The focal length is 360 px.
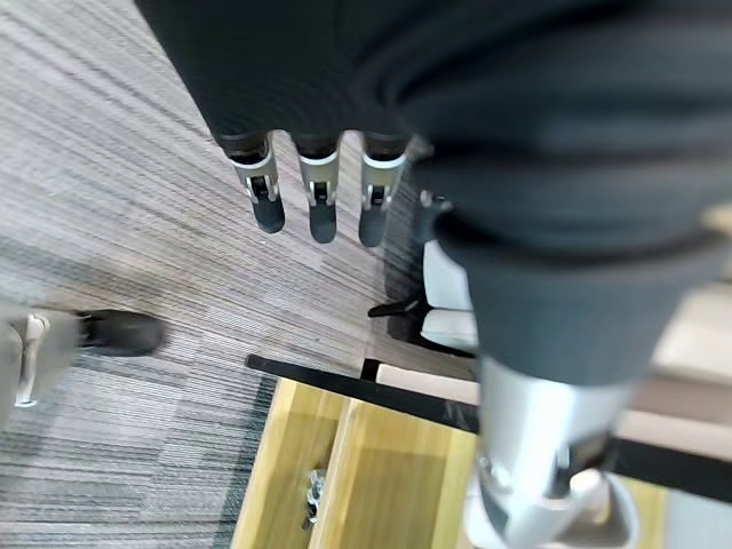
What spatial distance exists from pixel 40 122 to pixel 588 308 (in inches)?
26.46

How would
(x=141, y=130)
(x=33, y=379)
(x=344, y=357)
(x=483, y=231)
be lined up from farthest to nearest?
1. (x=344, y=357)
2. (x=141, y=130)
3. (x=33, y=379)
4. (x=483, y=231)

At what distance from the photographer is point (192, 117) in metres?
0.586

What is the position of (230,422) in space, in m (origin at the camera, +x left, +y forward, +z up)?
(0.244, 0.617, -0.216)

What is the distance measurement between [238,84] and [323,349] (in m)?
0.690

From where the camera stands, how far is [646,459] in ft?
0.666

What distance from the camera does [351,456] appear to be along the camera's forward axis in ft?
1.420

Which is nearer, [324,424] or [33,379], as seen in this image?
[33,379]

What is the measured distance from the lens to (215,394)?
60.4 cm

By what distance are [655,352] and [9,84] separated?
0.708 metres

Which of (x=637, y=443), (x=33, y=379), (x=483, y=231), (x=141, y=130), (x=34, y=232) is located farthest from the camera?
(x=141, y=130)

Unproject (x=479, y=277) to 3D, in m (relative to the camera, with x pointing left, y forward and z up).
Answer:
(-0.020, 0.067, 0.004)

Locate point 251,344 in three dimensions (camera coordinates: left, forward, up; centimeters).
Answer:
(21.7, 64.2, -8.6)

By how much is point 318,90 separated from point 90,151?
23.93 inches

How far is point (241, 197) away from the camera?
634 millimetres

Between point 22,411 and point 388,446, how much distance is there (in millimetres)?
472

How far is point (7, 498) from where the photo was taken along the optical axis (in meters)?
0.446

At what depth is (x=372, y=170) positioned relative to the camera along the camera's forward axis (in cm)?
13.7

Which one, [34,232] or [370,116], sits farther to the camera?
[34,232]

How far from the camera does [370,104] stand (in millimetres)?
69

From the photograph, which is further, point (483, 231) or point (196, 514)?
point (196, 514)

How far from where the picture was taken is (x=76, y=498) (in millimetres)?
492

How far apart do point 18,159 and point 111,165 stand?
0.101m
